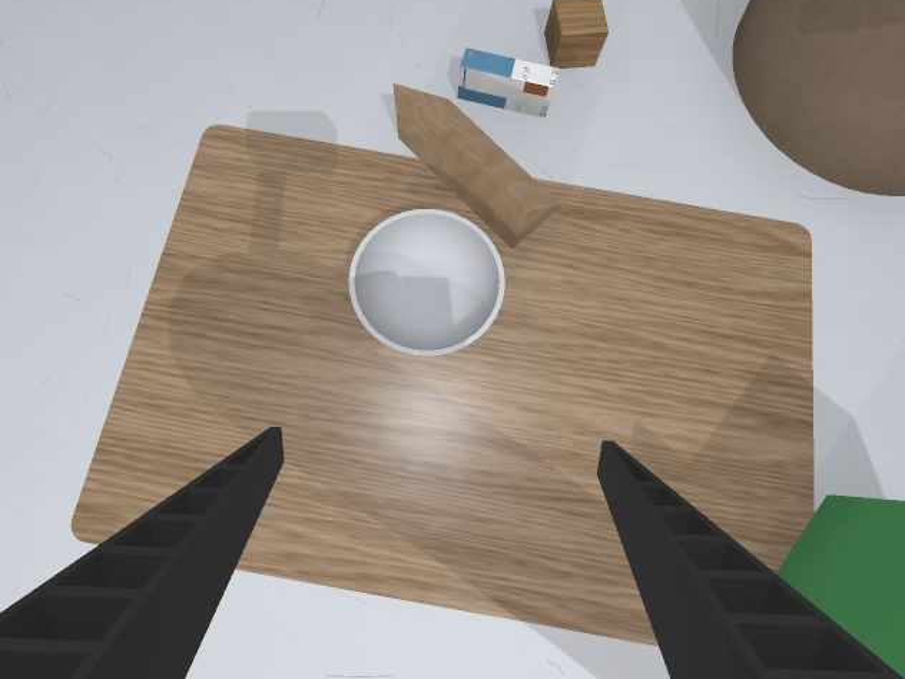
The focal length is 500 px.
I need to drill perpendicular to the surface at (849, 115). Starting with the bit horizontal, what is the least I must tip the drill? 8 deg
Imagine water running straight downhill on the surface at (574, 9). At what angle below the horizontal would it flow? 0 deg
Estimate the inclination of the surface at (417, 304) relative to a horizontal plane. 0 deg
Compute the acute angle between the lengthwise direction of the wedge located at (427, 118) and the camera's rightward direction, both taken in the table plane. 47 deg
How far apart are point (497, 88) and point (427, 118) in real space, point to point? 70mm
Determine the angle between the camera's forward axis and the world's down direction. 14 deg
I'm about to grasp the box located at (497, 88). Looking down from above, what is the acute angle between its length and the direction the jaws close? 11 deg
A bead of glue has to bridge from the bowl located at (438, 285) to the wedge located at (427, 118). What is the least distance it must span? 16mm
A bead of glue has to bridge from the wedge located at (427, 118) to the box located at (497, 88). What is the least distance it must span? 5mm
